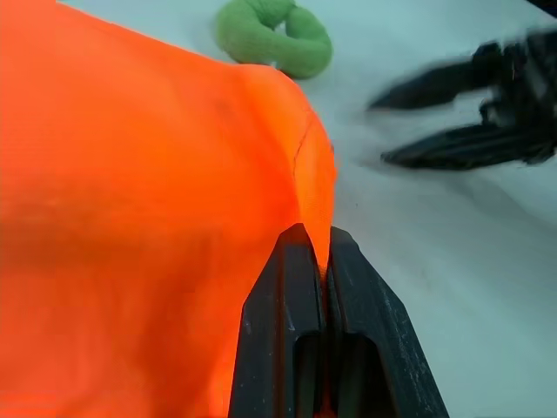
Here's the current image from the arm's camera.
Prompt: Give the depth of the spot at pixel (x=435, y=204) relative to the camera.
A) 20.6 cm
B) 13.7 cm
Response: A)

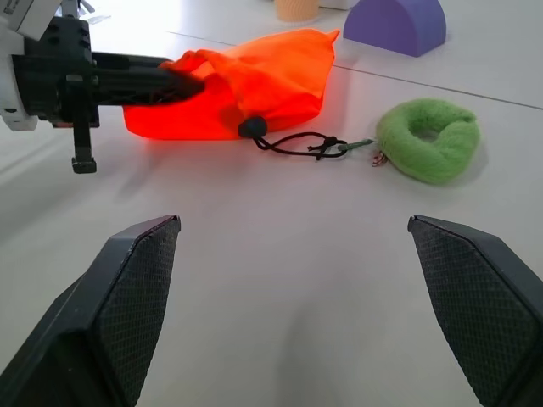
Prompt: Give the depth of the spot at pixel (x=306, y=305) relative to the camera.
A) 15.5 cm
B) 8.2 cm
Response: A)

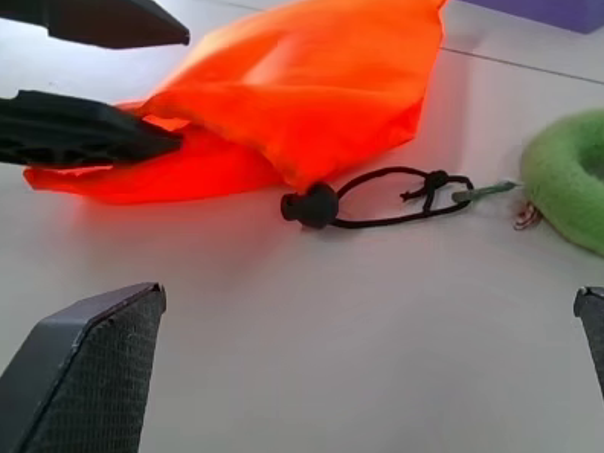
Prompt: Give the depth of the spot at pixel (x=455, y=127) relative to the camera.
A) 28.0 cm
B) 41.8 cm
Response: A)

